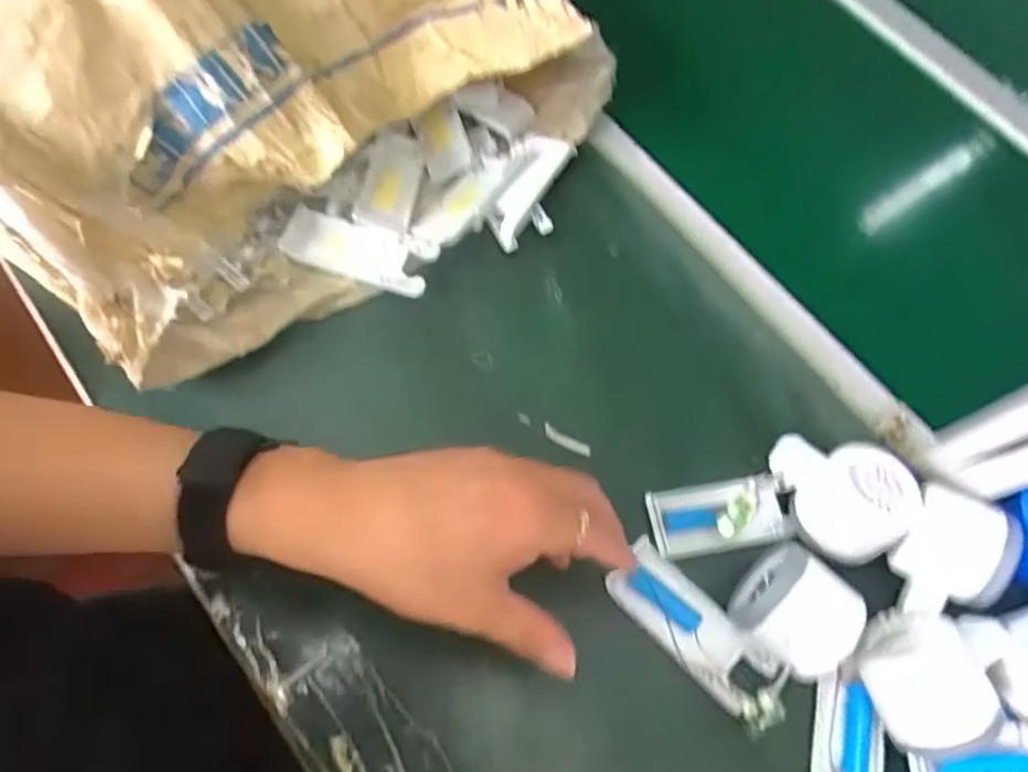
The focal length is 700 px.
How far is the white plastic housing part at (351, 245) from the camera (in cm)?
48.6
